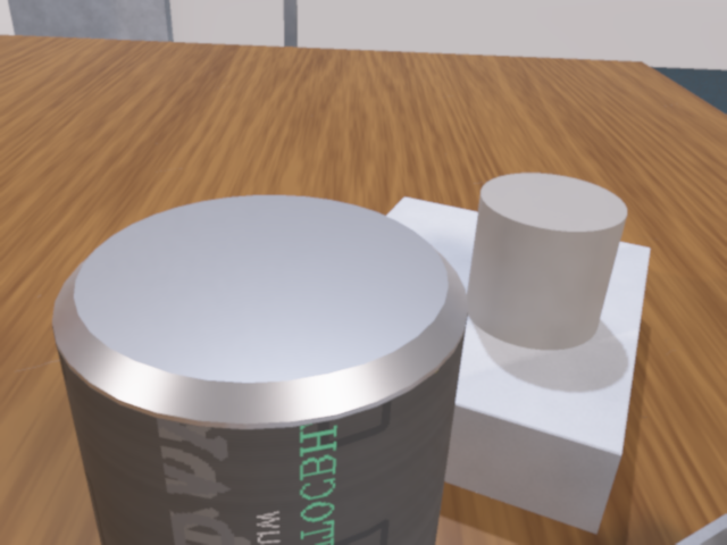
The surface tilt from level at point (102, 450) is 90°.
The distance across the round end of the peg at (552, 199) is 1.9 inches.
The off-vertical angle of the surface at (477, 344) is 90°.
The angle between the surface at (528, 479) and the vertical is 0°.
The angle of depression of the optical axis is 30°.
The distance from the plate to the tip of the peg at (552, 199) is 1.8 inches.
